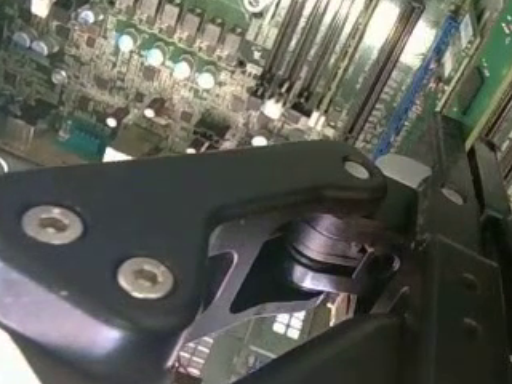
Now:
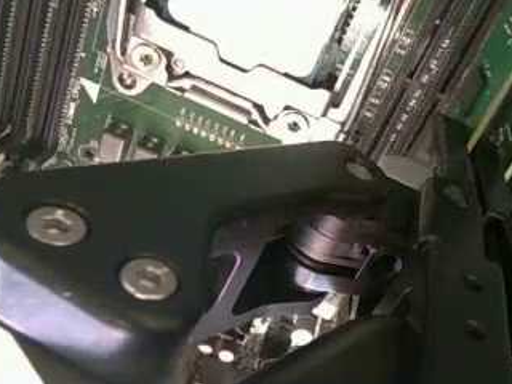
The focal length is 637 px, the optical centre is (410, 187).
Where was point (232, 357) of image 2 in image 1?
hidden
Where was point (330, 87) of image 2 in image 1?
out of view
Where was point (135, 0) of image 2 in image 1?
out of view
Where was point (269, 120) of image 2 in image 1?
out of view
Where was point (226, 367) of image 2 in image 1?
hidden
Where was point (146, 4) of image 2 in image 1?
out of view
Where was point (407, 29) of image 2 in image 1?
out of view
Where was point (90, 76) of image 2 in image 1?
out of view
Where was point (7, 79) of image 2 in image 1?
out of view
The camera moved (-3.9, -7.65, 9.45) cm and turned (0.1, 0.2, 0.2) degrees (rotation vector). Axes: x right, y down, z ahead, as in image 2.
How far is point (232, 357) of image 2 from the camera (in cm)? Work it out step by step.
In image 1: hidden, so can't triangulate
Depth by eye ≈ 23.6 cm
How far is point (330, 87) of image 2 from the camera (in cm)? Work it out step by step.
In image 1: out of view, so can't triangulate
Depth by eye ≈ 18.5 cm
